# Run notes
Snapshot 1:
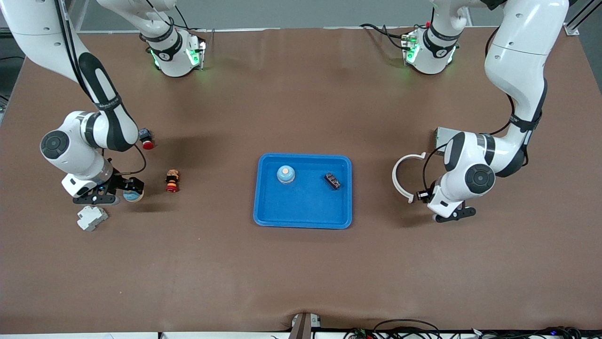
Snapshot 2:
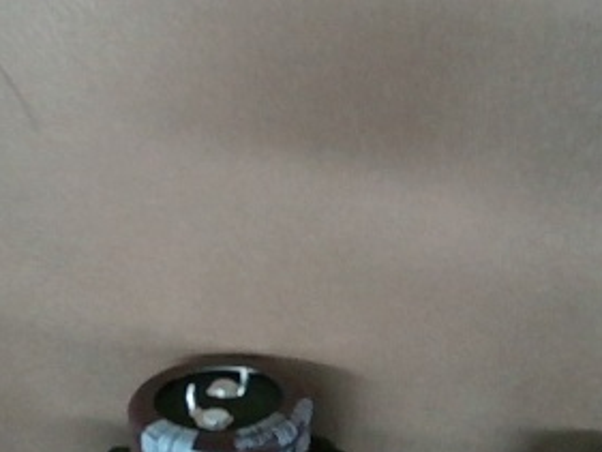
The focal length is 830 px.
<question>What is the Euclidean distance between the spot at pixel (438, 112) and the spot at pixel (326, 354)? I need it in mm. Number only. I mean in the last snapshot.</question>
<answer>48</answer>
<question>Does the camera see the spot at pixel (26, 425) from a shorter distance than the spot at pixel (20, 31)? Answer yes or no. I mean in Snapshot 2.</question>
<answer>no</answer>
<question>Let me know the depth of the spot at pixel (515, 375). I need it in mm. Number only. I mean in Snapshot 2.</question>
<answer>151</answer>
